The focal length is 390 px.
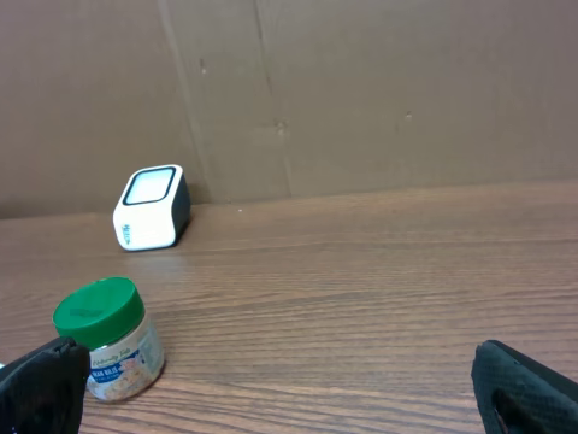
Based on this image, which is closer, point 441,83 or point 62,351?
point 62,351

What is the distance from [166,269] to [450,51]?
1.550 feet

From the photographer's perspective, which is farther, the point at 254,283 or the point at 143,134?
the point at 143,134

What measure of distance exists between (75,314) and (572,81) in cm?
62.1

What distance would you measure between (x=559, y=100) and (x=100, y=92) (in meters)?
0.69

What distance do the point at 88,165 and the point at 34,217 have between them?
0.20 m

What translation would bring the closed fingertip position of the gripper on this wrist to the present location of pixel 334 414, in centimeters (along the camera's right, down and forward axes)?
(3.3, 10.9, 18.9)

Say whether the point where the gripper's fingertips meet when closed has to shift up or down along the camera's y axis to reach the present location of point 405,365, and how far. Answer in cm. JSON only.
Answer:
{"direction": "down", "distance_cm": 8.4}

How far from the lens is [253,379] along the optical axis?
32.5 centimetres

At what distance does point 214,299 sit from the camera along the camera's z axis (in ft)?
1.43

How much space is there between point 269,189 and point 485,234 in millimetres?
342

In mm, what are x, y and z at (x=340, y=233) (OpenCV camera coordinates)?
(68, 22, 522)

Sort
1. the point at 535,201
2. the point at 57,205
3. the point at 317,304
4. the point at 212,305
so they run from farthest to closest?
1. the point at 57,205
2. the point at 535,201
3. the point at 212,305
4. the point at 317,304

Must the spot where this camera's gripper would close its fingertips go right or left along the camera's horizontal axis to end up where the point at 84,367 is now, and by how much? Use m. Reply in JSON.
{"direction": "left", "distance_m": 0.050}

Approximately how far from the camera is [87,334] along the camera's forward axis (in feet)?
0.95

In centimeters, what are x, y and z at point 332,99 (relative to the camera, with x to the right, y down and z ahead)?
(6.5, -17.3, 57.4)

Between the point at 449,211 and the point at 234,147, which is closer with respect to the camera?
the point at 449,211

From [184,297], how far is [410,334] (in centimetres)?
25.0

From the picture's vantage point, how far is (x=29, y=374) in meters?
0.07

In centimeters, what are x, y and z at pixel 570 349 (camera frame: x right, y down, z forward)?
(21.6, 10.1, 29.8)

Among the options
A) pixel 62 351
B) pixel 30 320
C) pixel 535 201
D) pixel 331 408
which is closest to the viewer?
pixel 62 351

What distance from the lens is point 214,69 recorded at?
0.59 meters

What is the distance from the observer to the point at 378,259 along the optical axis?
0.45 metres

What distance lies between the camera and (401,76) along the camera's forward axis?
21.26 inches

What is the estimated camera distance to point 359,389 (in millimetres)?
298

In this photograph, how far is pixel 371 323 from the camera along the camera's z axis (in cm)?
36.0

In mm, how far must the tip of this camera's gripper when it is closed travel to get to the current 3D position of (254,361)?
266
